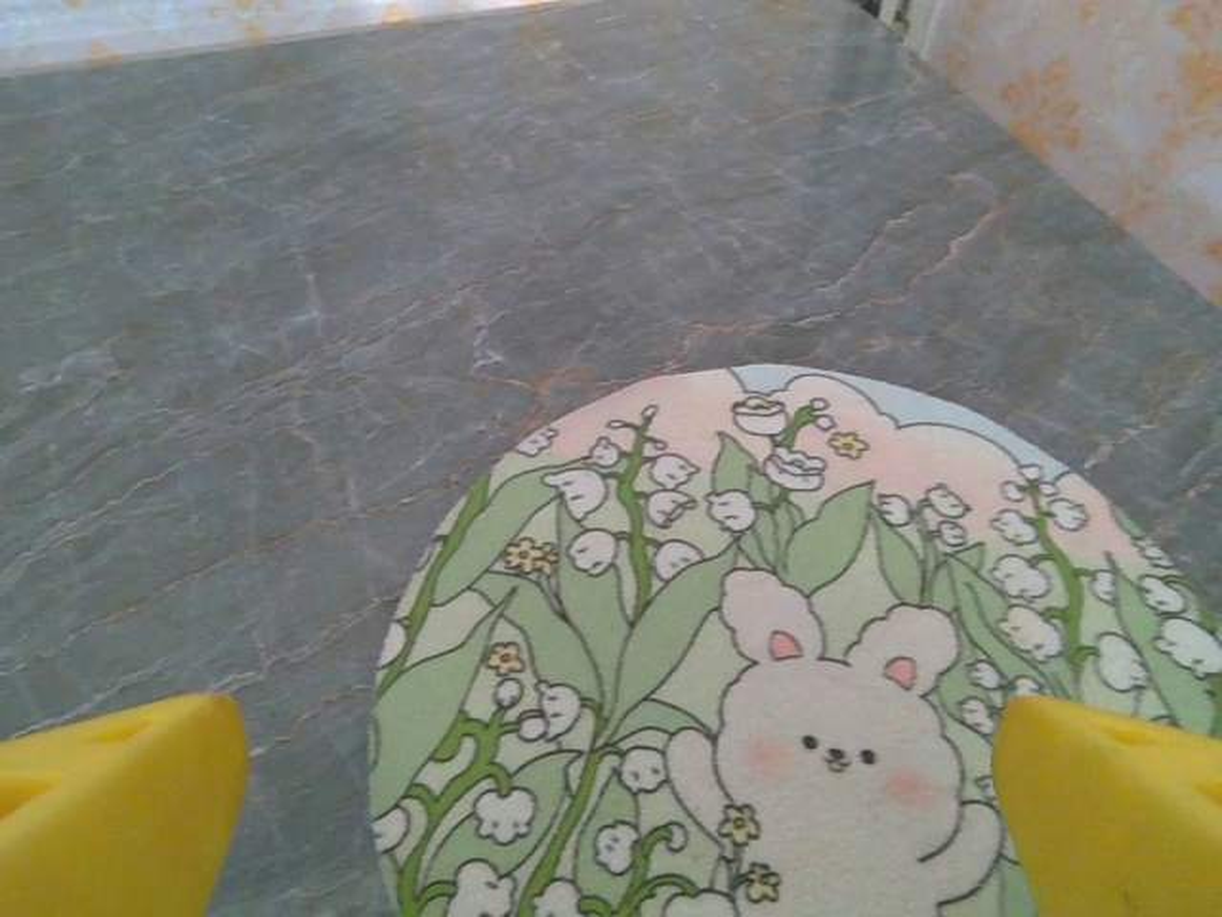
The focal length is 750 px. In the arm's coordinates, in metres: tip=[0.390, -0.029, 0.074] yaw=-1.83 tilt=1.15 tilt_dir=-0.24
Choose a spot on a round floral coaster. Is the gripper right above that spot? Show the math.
Round floral coaster: pixel (764, 650)
Spot straight below the gripper: (633, 841)
Offset right in the picture ≈ 0.029 m
Offset up in the picture ≈ 0.037 m
Picture right, in the arm's axes = (cos(yaw), sin(yaw)) = (cos(-1.83), sin(-1.83)) = (-0.256, -0.967)
Picture up, in the arm's axes = (-sin(yaw), cos(yaw)) = (0.967, -0.256)
Move = offset right * picture right + offset up * picture up = 0.029 * (-0.256, -0.967) + 0.037 * (0.967, -0.256) = (0.028, -0.038) m
New position = tip + move = (0.390, -0.029) + (0.028, -0.038) = (0.418, -0.067) m
Length of the move = sqrt(0.028^2 + (-0.038)^2) = 0.047 m
Lined up (within 0.02 m)? 0.047 >= 0.02, so no
